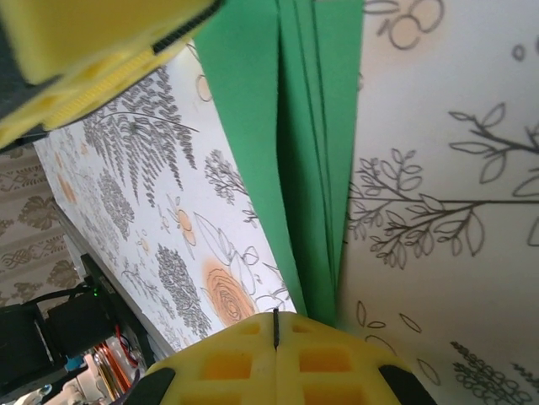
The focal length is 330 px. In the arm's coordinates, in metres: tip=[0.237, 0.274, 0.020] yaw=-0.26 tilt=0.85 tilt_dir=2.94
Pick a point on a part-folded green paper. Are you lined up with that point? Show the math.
Part-folded green paper: pixel (280, 59)
Going straight down, the gripper lands at: (305, 306)
Gap right in the picture ≈ -0.002 m
Gap up in the picture ≈ 0.070 m
Picture right, in the arm's axes = (cos(yaw), sin(yaw)) = (cos(-0.26), sin(-0.26)) = (0.966, -0.257)
Picture up, in the arm's axes = (-sin(yaw), cos(yaw)) = (0.257, 0.966)
Move = gap right × picture right + gap up × picture up = -0.002 × (0.966, -0.257) + 0.070 × (0.257, 0.966) = (0.016, 0.068) m
New position = tip + move = (0.237, 0.274) + (0.016, 0.068) = (0.253, 0.342) m
Distance to move = √(0.016² + 0.068²) = 0.070 m
Lined up (within 0.02 m)? 0.070 ≥ 0.02, so no
